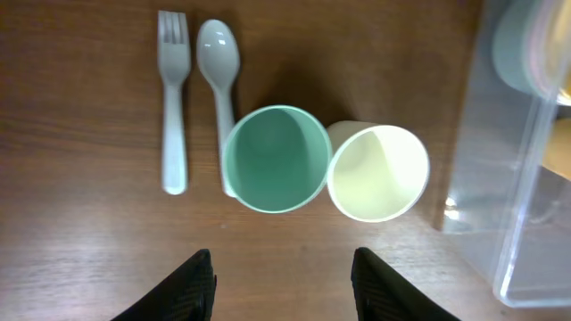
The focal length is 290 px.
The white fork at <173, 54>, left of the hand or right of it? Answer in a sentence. From the hand's current position, the white fork at <173, 54> is to the left.
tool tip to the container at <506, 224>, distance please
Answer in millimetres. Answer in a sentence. From the fingertips, the distance to the container at <506, 224> comes to 227 mm.
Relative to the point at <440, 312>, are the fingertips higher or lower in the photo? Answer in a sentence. The fingertips are higher in the photo.
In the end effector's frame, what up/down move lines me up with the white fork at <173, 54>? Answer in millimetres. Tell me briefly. It's 46 mm up in the gripper's frame.
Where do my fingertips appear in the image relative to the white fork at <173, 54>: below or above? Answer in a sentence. The fingertips appear below the white fork at <173, 54> in the image.
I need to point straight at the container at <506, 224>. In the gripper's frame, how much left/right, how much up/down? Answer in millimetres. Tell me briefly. Move the gripper 179 mm right and 76 mm down.
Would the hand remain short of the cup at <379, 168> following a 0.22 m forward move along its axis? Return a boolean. false
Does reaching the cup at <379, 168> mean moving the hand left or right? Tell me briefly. The cup at <379, 168> is positioned to the gripper's right.
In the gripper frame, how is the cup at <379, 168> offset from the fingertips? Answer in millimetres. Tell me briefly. It's 83 mm right, 47 mm down and 160 mm forward.
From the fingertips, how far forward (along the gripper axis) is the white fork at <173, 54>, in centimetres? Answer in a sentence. The gripper's remaining advance to be level with the white fork at <173, 54> is 18.7 cm.
